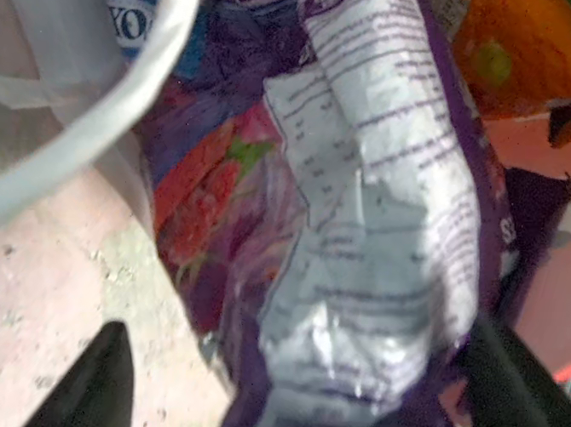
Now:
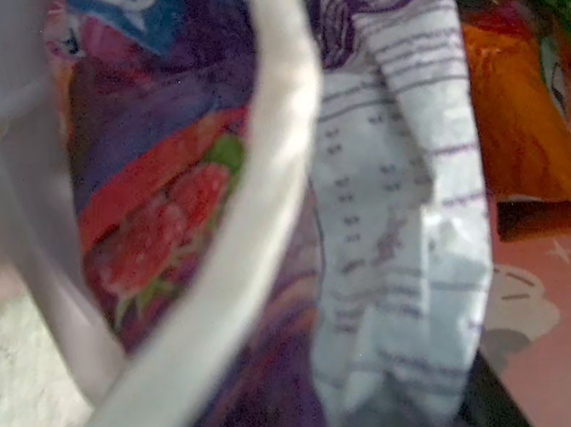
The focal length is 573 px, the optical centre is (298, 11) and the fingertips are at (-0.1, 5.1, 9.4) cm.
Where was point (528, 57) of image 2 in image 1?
out of view
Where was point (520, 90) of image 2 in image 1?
[535, 2]
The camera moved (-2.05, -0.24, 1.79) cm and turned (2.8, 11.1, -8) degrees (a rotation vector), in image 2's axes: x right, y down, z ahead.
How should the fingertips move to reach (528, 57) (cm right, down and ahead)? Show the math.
In image 1: out of view, so can't triangulate
Depth ~ 14.7 cm
Right of the camera = (x - centre x) * depth / focal length = (528 - 298) * 14.7 / 573 = 5.9 cm
Down from the camera = (y - centre y) * depth / focal length = (57 - 11) * 14.7 / 573 = 1.2 cm
From the fingertips = (right, down, depth) - fingertips = (5.9, 1.2, 14.7) - (-0.1, 5.1, 9.4) = (6.0, -3.9, 5.3) cm
Would the fingertips close on that exact spot? no
